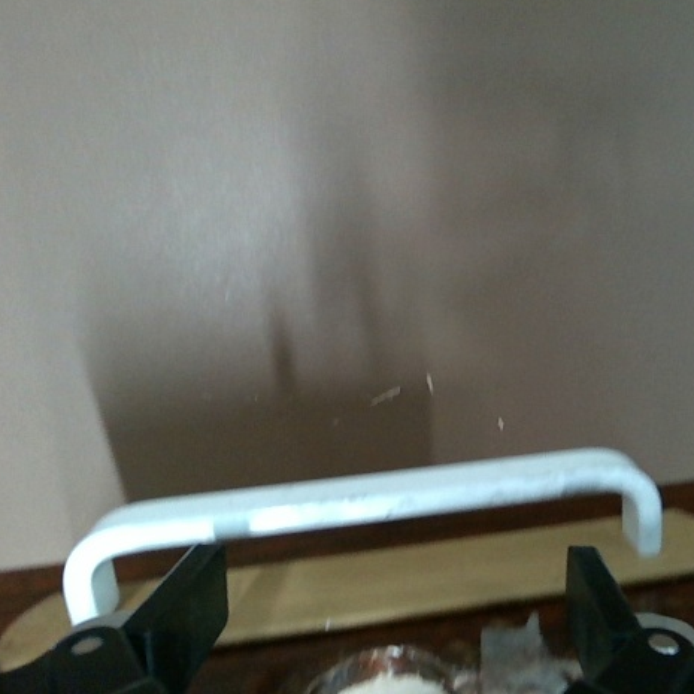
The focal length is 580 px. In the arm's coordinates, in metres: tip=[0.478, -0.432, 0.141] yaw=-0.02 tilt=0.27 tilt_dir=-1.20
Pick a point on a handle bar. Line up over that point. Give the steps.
Handle bar: pixel (402, 491)
Where the gripper would land: (384, 367)
Error right in the image ~ 0.002 m
Error up in the image ~ 0.021 m, after correcting for the viewing angle (in raw pixels, the point is below the landing spot)
Image right, in the arm's axes = (cos(yaw), sin(yaw)) = (cos(-0.02), sin(-0.02)) = (1.000, -0.020)
Image up, in the arm's axes = (-sin(yaw), cos(yaw)) = (0.020, 1.000)
Move = error right * image right + error up * image up = 0.002 * (1.000, -0.020) + 0.021 * (0.020, 1.000) = (0.002, 0.021) m
Target = tip + move = (0.478, -0.432) + (0.002, 0.021) = (0.480, -0.411) m
Distance to move = sqrt(0.002**2 + 0.021**2) = 0.021 m
Already lined up (within 0.02 m)? 0.021 >= 0.02, so no
